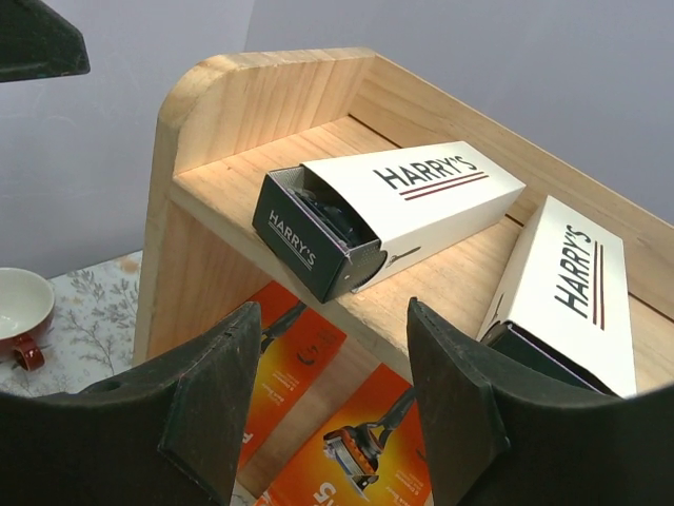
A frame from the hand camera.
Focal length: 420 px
[request] With respect to the gripper, is the top tier located on the left or on the right? Tell me briefly.
[reply] I'm going with left.
[request] Which one's nearer to the gripper jaws — the box near (x=348, y=220) or the orange pack near (x=300, y=343)? Tell me briefly.
[reply] I'd say the box.
[request] How far does the hand have to reach forward to get level with the top tier (metres)? Tell me briefly.
[reply] The top tier: 0.123 m.
